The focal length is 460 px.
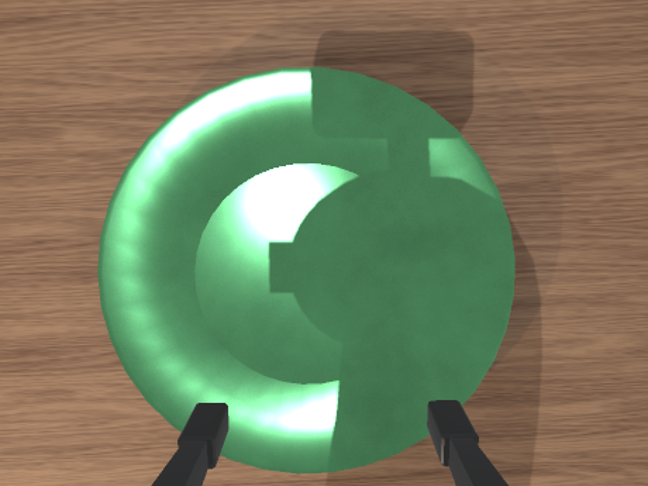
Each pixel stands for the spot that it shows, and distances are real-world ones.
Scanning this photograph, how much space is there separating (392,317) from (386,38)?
0.502 feet

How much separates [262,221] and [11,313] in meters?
0.155

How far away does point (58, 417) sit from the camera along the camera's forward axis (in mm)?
279

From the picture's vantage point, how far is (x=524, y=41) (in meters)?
0.246

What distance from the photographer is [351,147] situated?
0.807 feet

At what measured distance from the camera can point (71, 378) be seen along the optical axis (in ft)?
0.903

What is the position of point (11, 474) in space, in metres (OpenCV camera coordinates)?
(-0.189, 0.140, 0.285)

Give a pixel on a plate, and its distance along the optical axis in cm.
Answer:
(306, 266), 26.1 cm

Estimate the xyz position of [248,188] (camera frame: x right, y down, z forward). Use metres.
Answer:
(-0.041, -0.030, 0.254)

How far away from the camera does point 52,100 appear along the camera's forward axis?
0.249 m

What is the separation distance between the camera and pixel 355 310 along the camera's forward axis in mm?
266

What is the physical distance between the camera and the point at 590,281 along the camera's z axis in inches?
10.55

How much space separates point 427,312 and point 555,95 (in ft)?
0.452

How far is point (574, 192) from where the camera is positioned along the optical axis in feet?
0.851

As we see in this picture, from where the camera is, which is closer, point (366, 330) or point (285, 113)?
point (285, 113)

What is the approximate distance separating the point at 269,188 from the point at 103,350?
137mm

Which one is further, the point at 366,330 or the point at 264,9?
the point at 366,330
